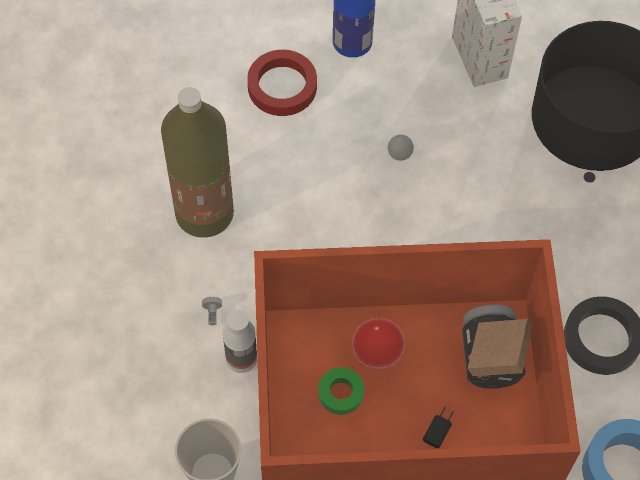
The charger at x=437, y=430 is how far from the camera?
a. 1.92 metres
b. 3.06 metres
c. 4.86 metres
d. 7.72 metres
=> a
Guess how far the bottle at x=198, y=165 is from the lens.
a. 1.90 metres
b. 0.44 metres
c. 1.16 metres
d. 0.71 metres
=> a
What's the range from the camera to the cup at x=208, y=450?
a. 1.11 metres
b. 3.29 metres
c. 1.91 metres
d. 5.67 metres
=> c
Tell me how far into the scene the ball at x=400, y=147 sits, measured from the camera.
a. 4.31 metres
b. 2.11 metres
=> b
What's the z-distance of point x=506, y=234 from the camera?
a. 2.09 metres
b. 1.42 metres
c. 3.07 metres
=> a
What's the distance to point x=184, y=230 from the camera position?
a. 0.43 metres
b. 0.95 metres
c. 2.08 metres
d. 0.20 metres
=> c
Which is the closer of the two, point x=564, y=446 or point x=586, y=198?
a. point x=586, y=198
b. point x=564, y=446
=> b
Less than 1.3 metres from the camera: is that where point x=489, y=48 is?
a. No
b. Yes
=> a
